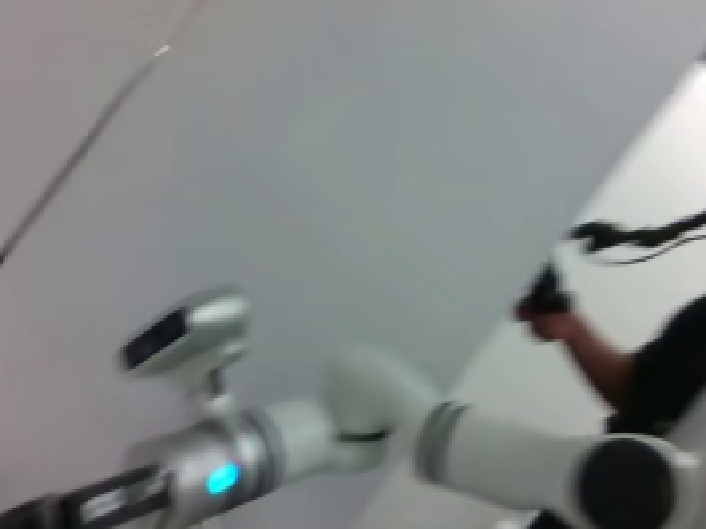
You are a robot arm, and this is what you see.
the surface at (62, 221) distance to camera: 62.1 centimeters
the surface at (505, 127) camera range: 68.7 centimeters
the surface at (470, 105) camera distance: 67.9 centimeters
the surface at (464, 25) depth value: 67.0 centimeters
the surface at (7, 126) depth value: 60.6 centimeters
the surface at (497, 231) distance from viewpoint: 69.6 centimeters
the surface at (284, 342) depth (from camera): 66.5 centimeters
